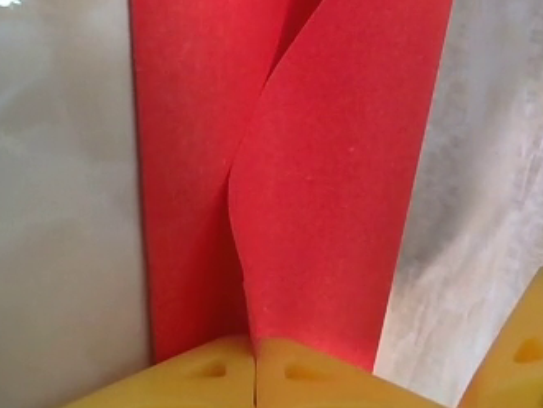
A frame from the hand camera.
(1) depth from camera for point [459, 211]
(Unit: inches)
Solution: 7 inches
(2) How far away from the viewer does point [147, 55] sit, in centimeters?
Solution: 7 centimeters
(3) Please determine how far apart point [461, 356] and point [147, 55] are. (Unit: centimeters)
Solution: 18 centimeters
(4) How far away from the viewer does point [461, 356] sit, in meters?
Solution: 0.22 meters
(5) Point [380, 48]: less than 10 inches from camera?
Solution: yes
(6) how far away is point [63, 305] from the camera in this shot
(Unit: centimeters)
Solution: 7 centimeters
